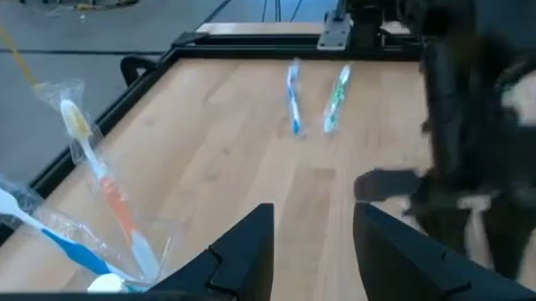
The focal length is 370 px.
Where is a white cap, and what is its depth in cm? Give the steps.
Position in the image: (109, 283)
Endpoints: (91, 283), (124, 283)
Span in the image = 124 − 91 = 33 px
Physical span ≈ 2.0 cm
Depth = focal length × physical span / span in the image = 370 × 2.0 / 33 = 22.4 cm
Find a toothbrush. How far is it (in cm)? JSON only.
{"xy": [76, 125], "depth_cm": 26.4}
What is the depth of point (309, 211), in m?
0.387
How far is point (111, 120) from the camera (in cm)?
55.4
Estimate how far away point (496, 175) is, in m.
0.244
